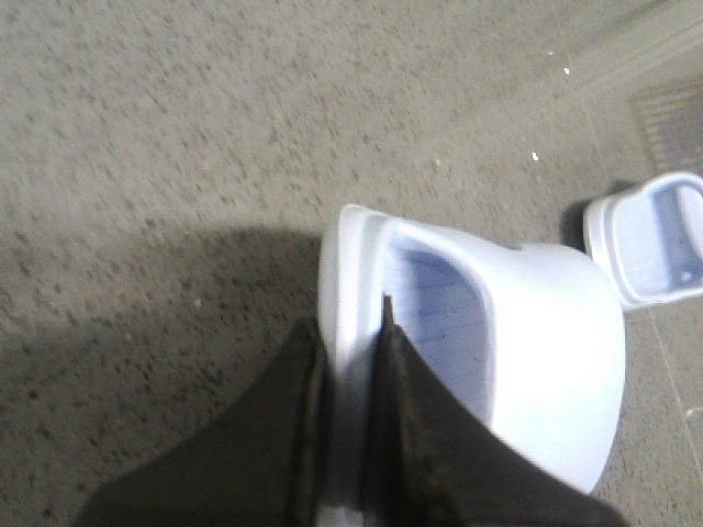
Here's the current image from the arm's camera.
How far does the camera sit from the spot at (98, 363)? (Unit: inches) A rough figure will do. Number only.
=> 7
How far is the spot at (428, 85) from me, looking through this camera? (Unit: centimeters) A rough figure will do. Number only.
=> 33
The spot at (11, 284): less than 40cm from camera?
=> yes
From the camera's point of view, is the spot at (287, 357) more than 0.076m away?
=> yes
